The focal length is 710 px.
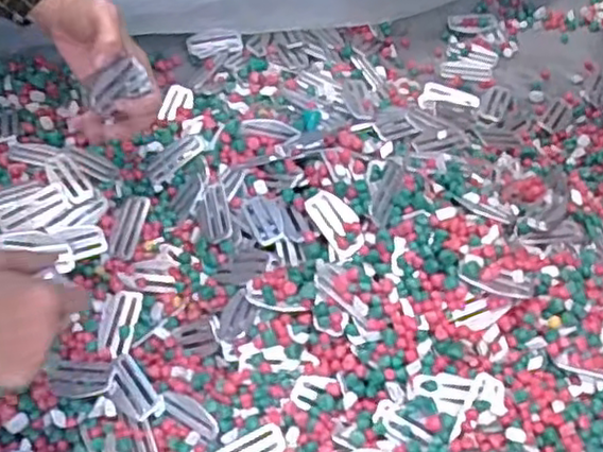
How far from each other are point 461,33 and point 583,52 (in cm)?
14.6

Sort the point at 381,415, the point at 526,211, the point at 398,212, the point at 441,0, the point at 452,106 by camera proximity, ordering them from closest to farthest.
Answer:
1. the point at 381,415
2. the point at 398,212
3. the point at 526,211
4. the point at 452,106
5. the point at 441,0

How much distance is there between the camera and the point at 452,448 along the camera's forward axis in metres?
0.498

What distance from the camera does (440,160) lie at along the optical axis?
2.048 feet

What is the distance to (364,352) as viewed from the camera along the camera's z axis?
535 millimetres

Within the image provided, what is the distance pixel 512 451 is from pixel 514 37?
0.520 metres

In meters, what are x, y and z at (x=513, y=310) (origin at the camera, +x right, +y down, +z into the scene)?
(0.165, 0.066, 0.546)

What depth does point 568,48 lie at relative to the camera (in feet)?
2.699

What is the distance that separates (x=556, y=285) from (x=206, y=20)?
1.412ft

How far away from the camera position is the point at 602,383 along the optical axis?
524mm

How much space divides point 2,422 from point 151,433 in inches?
4.59

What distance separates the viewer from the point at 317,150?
63.1 centimetres

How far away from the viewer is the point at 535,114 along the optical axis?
0.760 m

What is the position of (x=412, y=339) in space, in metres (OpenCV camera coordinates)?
(0.084, 0.085, 0.531)

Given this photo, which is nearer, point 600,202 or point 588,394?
point 588,394

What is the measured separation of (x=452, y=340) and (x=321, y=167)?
192 mm

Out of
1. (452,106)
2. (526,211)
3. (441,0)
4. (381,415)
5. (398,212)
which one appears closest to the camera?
(381,415)

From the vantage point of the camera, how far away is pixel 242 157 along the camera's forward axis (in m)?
0.654

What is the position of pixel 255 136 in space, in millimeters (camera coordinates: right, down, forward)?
(-42, -83, 659)

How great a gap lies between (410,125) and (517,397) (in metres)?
0.282

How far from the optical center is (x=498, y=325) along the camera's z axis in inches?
21.17

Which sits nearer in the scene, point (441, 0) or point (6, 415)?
point (6, 415)
